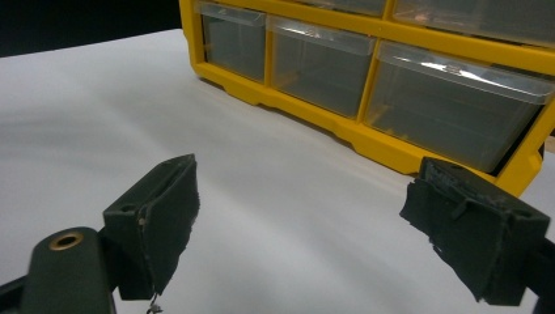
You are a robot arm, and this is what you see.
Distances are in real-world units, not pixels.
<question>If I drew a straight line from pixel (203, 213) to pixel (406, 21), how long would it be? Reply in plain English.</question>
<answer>Straight line: 21.1 cm.</answer>
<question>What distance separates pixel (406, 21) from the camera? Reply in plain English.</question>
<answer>21.4 cm, roughly.</answer>
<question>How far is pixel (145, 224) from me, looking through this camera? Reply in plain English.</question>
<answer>Pixel (145, 224) sits about 6.6 cm away.</answer>
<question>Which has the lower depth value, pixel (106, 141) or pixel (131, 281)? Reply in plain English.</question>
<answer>Looks like pixel (131, 281).</answer>
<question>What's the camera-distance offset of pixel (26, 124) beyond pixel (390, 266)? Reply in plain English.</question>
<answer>Pixel (26, 124) is farther by 11.6 cm.</answer>
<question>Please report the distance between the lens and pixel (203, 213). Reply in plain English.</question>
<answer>21.3 cm, roughly.</answer>
